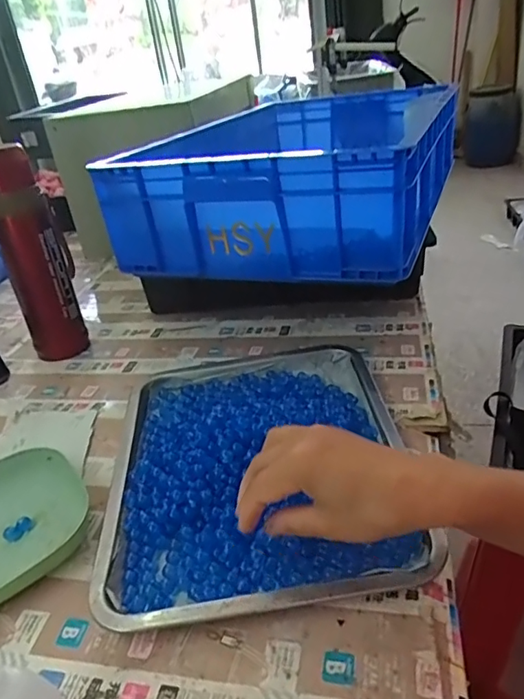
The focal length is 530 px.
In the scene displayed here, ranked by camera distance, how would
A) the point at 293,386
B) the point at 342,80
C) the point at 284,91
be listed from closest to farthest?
1. the point at 293,386
2. the point at 342,80
3. the point at 284,91

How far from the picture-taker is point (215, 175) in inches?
23.18

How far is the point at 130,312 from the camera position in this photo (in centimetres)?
85.0

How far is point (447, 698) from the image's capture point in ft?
1.03

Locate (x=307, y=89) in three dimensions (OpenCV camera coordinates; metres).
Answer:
(0.181, -1.045, 2.112)

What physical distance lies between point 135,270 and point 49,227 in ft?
0.39

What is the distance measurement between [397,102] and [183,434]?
0.84m

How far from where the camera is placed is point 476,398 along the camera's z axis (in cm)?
155.5

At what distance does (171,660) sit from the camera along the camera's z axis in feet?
1.16

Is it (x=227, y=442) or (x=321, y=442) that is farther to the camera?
(x=227, y=442)

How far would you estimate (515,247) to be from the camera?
236.7 cm

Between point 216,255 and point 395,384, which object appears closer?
point 395,384

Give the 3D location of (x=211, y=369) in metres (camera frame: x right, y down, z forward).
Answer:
(-0.059, 0.024, 0.616)

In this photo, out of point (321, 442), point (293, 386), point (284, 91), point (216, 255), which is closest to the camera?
point (321, 442)

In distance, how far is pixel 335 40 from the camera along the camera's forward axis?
184.7cm

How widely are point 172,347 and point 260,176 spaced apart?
0.26 m

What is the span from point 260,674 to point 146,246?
503mm

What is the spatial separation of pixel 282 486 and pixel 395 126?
92.5cm

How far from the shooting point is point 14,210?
0.63 meters

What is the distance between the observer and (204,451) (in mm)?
459

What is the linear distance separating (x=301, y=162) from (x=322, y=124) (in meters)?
0.64

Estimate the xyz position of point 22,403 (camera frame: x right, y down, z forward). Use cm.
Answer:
(-28.8, 6.5, 63.3)

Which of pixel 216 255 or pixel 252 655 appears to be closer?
pixel 252 655
